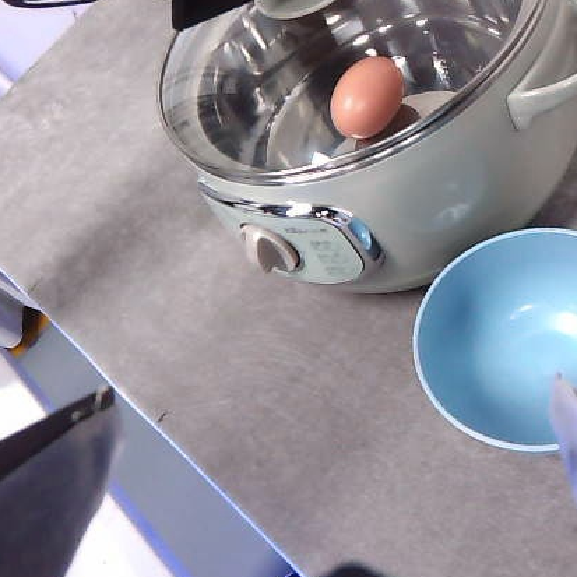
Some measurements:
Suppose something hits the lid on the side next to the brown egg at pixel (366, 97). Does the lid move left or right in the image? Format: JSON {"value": "left"}
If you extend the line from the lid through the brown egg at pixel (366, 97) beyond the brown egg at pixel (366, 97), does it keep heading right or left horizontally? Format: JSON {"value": "right"}
